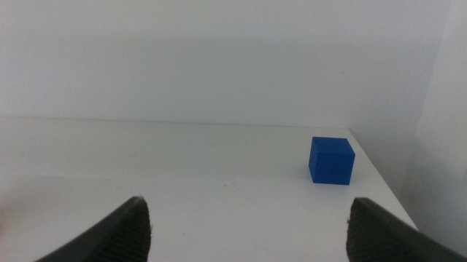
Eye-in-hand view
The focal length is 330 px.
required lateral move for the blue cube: right
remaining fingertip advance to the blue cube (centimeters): 32.7
